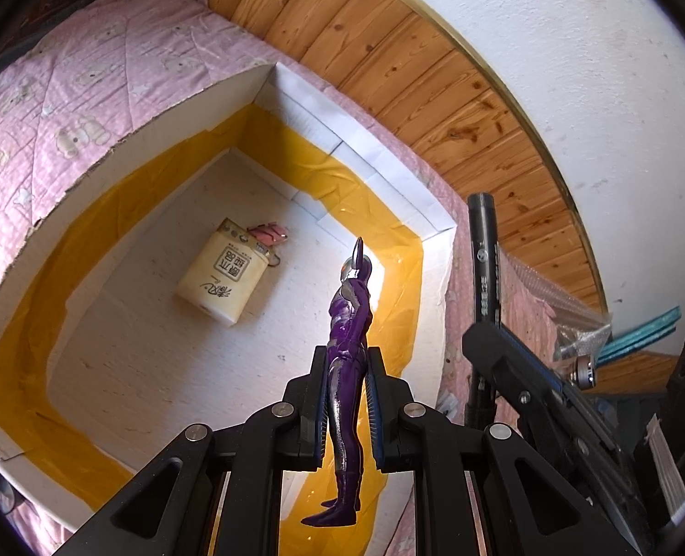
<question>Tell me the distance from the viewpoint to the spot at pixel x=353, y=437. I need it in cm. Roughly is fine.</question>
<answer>I'd say 9 centimeters.</answer>
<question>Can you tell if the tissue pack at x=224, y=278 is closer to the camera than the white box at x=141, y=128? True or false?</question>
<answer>false</answer>
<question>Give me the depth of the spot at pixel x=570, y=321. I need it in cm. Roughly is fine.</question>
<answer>Somewhere near 71 centimeters.</answer>
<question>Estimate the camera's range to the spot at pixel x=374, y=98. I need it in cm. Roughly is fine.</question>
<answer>It's roughly 44 centimeters from the lens.</answer>
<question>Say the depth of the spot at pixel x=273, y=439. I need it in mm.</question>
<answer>About 65 millimeters.</answer>
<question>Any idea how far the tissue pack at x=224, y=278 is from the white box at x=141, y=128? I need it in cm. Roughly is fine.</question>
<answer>It comes to 13 centimeters.</answer>
